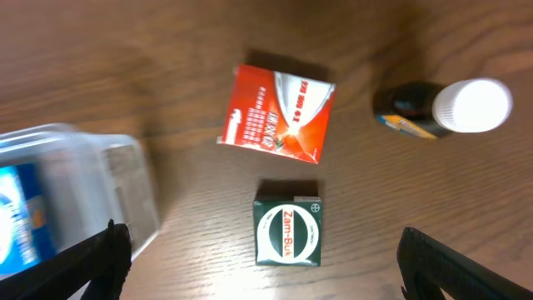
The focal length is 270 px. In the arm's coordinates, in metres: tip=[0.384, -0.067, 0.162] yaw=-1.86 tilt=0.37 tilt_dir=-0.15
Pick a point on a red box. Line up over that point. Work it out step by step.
Red box: pixel (280, 102)
Where the gripper would land: (274, 173)
Offset right in the picture ≈ 0.004 m
Offset up in the picture ≈ 0.067 m
Picture right, in the arm's axes = (cos(yaw), sin(yaw)) = (cos(-1.86), sin(-1.86)) = (-0.285, -0.958)
Picture up, in the arm's axes = (-sin(yaw), cos(yaw)) = (0.958, -0.285)
Move = offset right × picture right + offset up × picture up = 0.004 × (-0.285, -0.958) + 0.067 × (0.958, -0.285) = (0.063, -0.023) m
Goal = tip + move = (0.384, -0.067) + (0.063, -0.023) = (0.447, -0.090) m
Length of the move = √(0.063² + (-0.023)²) = 0.067 m
Already lined up (within 0.02 m)? 0.067 ≥ 0.02, so no
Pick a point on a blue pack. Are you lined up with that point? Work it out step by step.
Blue pack: pixel (27, 245)
Where the gripper would land: (274, 173)
Offset right in the picture ≈ -0.239 m
Offset up in the picture ≈ -0.071 m
Picture right, in the arm's axes = (cos(yaw), sin(yaw)) = (cos(-1.86), sin(-1.86)) = (-0.285, -0.958)
Picture up, in the arm's axes = (-sin(yaw), cos(yaw)) = (0.958, -0.285)
Move = offset right × picture right + offset up × picture up = -0.239 × (-0.285, -0.958) + (-0.071) × (0.958, -0.285) = (0.000, 0.249) m
Goal = tip + move = (0.384, -0.067) + (0.000, 0.249) = (0.384, 0.182) m
Length of the move = √(0.000² + 0.249²) = 0.249 m
Lined up (within 0.02 m)? 0.249 ≥ 0.02, so no
